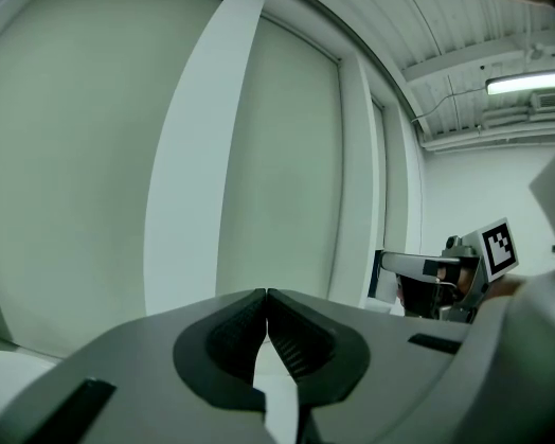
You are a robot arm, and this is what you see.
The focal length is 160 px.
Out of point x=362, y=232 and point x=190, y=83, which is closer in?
Comparing how far point x=362, y=232 and point x=190, y=83 are from the camera, the nearer is point x=190, y=83.
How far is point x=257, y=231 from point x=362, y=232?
A straight line from point x=257, y=231 to point x=362, y=232 would be 64.8 cm long.
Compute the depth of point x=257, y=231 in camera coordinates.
Looking through the camera, point x=257, y=231 is about 73.9 cm away.
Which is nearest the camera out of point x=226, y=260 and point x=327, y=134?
Between point x=226, y=260 and point x=327, y=134, the one that comes first in depth is point x=226, y=260.
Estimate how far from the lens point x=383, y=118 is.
From where the picture was taken, point x=383, y=118 is about 156.8 cm away.
